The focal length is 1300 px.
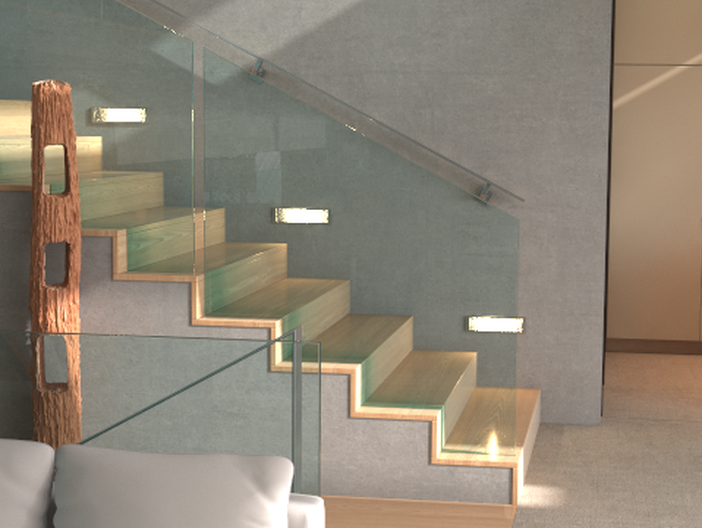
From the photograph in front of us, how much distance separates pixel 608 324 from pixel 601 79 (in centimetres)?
255

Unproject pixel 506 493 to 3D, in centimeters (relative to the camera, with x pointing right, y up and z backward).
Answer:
(61, -90, -504)

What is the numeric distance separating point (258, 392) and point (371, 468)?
7.12 feet

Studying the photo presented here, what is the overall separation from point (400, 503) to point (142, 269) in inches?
55.4

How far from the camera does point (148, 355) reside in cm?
310

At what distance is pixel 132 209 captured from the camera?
5.32 metres

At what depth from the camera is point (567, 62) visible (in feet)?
20.3

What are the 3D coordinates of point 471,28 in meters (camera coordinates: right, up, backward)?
(0.59, 1.15, -6.27)

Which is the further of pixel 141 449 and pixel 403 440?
pixel 403 440

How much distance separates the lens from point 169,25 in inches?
259

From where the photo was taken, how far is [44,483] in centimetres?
252

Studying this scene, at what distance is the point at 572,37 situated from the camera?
6.18 metres

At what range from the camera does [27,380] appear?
10.4ft

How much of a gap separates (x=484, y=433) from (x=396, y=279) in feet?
2.31

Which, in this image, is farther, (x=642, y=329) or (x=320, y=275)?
(x=642, y=329)

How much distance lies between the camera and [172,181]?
5.27 meters

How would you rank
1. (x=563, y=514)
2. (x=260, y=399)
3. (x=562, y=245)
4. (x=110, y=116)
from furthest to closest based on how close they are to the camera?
(x=562, y=245), (x=110, y=116), (x=563, y=514), (x=260, y=399)

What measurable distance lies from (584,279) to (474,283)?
4.57ft

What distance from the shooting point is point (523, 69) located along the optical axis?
624cm

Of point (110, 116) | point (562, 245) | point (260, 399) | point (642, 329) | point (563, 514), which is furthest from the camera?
point (642, 329)

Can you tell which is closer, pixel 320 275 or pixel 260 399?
pixel 260 399

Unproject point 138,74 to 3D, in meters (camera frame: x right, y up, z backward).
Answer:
(-0.84, 0.76, -5.25)

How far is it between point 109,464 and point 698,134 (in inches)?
248
